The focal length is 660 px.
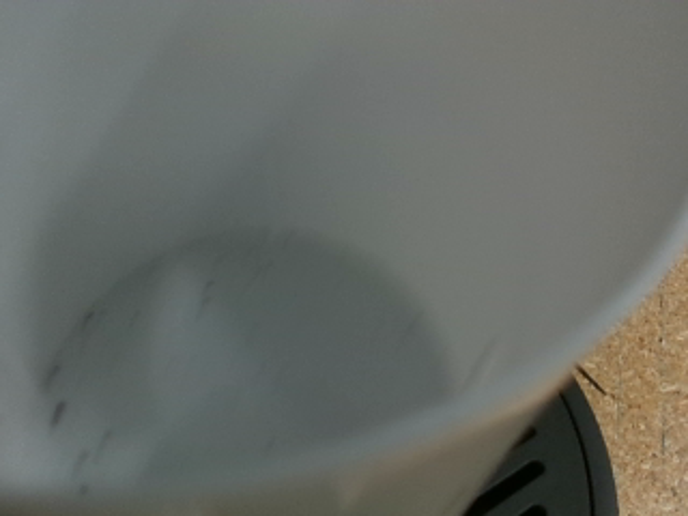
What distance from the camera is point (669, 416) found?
0.554 ft

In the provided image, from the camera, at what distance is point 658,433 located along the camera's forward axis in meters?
0.166

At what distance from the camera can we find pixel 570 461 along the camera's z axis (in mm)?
127

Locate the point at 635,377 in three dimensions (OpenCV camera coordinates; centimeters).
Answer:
(7.4, 3.2, 17.6)

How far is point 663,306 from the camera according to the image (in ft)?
0.632

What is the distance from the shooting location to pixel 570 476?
125 millimetres

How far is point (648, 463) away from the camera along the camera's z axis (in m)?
0.160

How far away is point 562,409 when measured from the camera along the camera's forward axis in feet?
0.441

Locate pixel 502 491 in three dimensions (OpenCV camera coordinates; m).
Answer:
(0.027, 0.043, 0.123)

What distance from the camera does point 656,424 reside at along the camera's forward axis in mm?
167

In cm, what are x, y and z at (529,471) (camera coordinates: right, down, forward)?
(3.3, 4.1, 12.5)

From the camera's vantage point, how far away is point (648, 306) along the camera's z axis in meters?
0.192
